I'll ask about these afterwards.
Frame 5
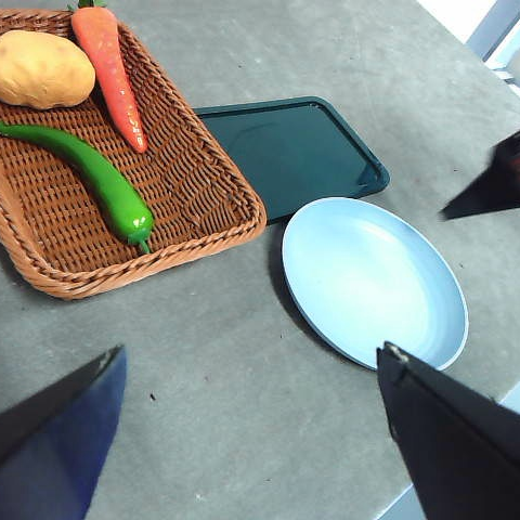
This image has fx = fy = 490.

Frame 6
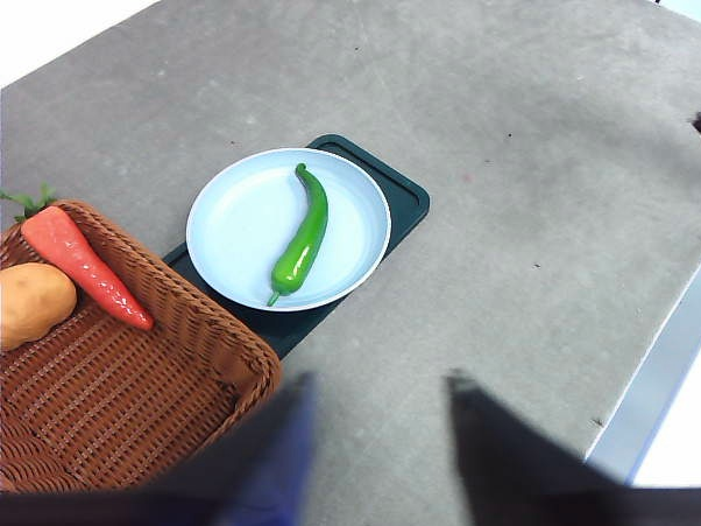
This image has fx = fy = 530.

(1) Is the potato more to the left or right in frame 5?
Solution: left
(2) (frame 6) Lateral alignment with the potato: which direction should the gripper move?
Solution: left
